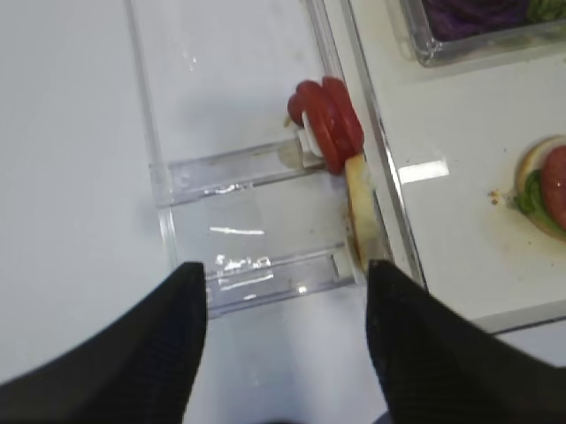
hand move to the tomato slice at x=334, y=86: 4.1 centimetres right, then 2.4 centimetres up, then 24.0 centimetres forward.
